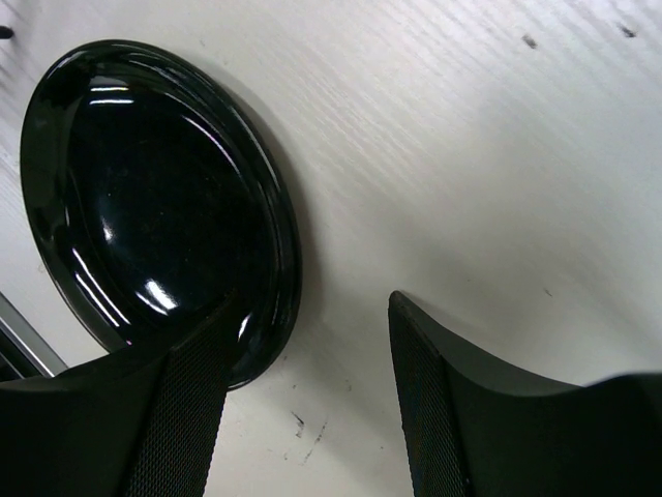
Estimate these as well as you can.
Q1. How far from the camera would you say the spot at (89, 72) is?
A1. roughly 15.4 cm

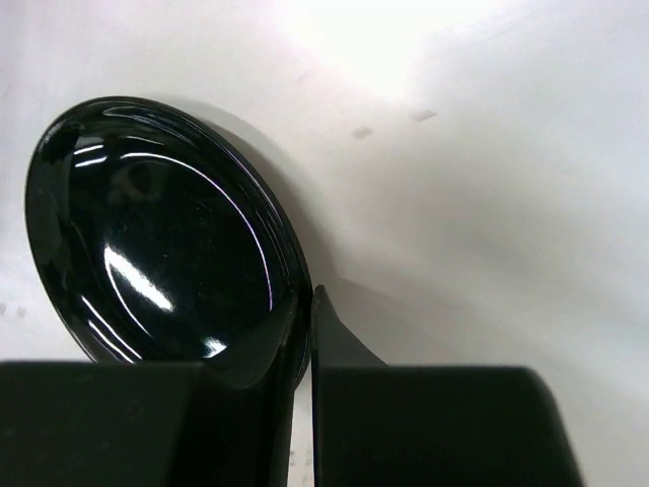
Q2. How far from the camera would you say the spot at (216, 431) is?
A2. roughly 3.9 cm

